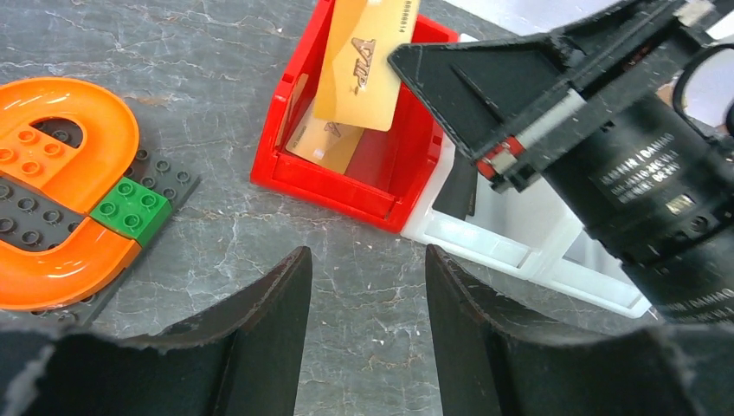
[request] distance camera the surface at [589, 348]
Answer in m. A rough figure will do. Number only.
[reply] 0.04
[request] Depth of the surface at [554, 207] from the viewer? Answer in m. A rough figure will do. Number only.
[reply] 0.30
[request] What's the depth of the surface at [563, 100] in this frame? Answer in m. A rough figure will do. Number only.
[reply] 0.15
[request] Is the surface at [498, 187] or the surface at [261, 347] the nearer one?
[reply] surface at [261, 347]
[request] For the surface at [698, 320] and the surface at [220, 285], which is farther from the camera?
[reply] surface at [220, 285]
